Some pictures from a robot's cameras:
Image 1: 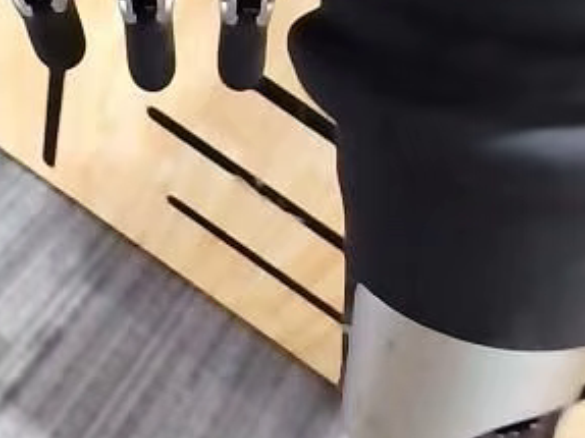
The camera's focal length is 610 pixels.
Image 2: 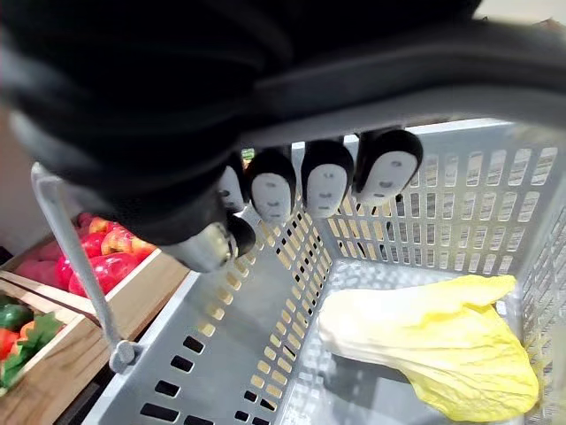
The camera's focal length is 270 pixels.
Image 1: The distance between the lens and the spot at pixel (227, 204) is twenty inches.
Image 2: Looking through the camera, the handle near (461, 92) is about two inches away.
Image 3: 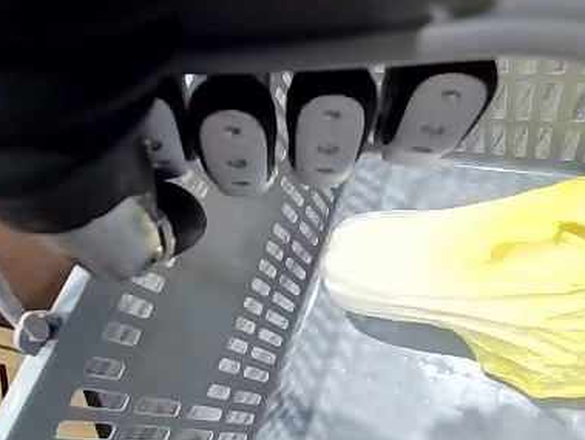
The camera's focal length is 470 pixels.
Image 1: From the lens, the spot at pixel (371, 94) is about three inches away.
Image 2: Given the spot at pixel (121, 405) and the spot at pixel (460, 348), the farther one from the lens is the spot at pixel (460, 348).
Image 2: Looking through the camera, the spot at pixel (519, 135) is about seven inches away.
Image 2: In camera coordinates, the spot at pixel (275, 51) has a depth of two inches.
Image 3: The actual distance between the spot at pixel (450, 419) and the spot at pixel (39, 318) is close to nine inches.
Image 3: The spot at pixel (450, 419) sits eleven inches from the camera.
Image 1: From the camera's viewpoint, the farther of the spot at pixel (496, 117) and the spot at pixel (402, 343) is the spot at pixel (402, 343).
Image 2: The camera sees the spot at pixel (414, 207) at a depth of ten inches.
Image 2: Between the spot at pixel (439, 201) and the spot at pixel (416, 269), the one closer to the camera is the spot at pixel (439, 201).
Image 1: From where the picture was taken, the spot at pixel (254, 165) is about eighteen inches away.
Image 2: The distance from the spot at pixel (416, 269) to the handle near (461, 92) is twelve inches.
